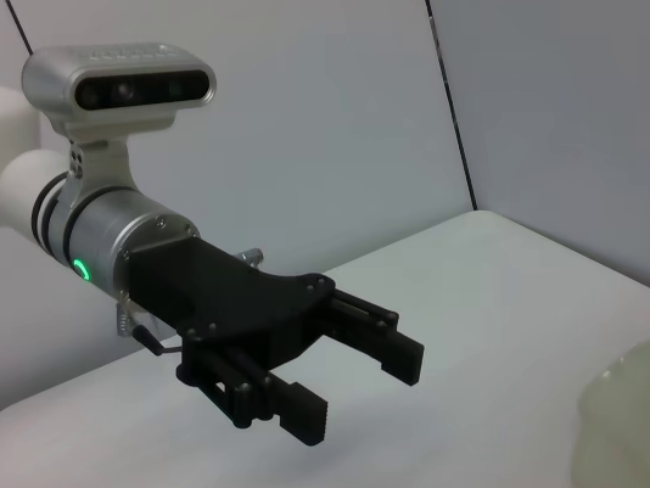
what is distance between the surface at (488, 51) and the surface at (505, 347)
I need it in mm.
295 mm
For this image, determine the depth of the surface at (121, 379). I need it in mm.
740 mm
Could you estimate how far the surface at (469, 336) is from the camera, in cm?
62.7 cm
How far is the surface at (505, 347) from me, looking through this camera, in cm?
59.7 cm
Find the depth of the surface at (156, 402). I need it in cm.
67.9 cm
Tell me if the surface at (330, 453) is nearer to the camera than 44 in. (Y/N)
Y
